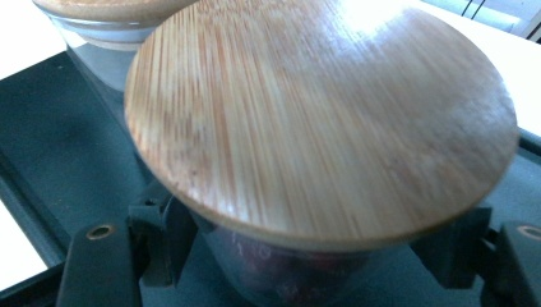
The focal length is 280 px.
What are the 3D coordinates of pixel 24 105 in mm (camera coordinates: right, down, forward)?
(-144, -28, 161)

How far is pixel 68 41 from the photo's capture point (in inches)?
3.34

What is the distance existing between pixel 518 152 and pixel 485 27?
0.520 feet

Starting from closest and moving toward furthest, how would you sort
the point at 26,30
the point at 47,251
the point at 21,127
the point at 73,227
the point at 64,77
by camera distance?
the point at 47,251 < the point at 73,227 < the point at 21,127 < the point at 64,77 < the point at 26,30

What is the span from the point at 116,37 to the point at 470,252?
0.11 m

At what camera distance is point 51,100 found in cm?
16.4

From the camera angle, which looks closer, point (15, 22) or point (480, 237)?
point (480, 237)

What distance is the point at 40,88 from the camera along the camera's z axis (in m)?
0.17

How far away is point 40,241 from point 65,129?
70 millimetres

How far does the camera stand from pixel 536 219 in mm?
129

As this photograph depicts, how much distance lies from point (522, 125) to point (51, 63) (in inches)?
12.27

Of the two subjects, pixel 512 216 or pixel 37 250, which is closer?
pixel 37 250

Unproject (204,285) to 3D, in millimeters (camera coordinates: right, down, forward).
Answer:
(-22, 45, 94)

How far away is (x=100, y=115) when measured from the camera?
15.9cm

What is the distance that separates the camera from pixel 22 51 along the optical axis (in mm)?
206

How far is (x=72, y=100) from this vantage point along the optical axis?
0.17 metres

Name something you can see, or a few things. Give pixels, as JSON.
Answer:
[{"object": "gripped jar", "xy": [287, 271]}]

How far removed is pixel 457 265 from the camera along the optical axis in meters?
0.07
